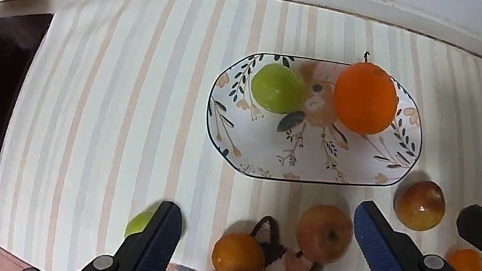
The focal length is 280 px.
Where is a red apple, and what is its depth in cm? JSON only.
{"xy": [420, 205], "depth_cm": 28.5}
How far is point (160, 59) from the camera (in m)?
0.366
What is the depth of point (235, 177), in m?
0.327
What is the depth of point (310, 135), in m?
0.343
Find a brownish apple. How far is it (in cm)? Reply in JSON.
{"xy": [323, 232], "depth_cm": 25.8}
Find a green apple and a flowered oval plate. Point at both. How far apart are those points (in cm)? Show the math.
Green apple: pixel (276, 88), depth ≈ 30.5 cm
Flowered oval plate: pixel (380, 166), depth ≈ 33.5 cm
Gap across the image ≈ 16.1 cm
Depth gap = 33.5 - 30.5 = 3.0 cm
Total distance = √(gap across the image² + depth gap²) = √(16.1² + 3.0²) = 16.4 cm
